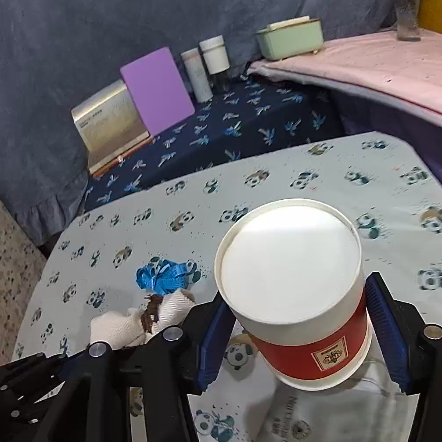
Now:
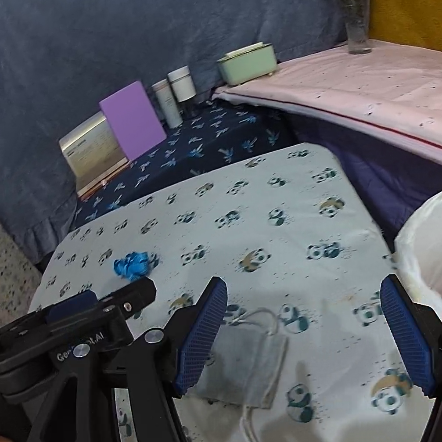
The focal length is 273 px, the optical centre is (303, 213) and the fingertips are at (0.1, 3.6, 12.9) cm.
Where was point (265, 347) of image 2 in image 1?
[387, 415]
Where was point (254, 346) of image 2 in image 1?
[370, 415]
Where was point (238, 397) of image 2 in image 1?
out of view
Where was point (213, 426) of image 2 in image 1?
out of view
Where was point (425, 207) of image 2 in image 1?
out of view
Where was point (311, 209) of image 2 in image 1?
[411, 220]
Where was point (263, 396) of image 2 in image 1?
out of view
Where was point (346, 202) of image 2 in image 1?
out of view
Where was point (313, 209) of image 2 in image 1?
[412, 219]
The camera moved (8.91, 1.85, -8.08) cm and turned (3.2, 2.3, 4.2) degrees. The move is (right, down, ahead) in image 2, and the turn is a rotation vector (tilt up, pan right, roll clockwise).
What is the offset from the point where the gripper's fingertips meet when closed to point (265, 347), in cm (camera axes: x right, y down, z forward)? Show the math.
Match in image 1: (387, 415)
Lens distortion: too large to triangulate
Depth by eye ≈ 21.8 cm
Right of the camera ≈ -3.4 cm
Down from the camera ≈ 11.8 cm
Offset = (right, down, depth) - fingertips = (-3.4, 11.8, 21.8) - (0.1, 3.6, 12.9) = (-3.5, 8.2, 8.9) cm
Between the fingers? no
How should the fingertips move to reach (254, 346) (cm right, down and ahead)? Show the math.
Match in image 1: (370, 415)
Lens distortion: too large to triangulate
Depth by eye ≈ 22.0 cm
Right of the camera ≈ -4.4 cm
Down from the camera ≈ 11.9 cm
Offset = (right, down, depth) - fingertips = (-4.4, 11.9, 22.0) - (0.1, 3.6, 12.9) = (-4.5, 8.3, 9.1) cm
Between the fingers? no
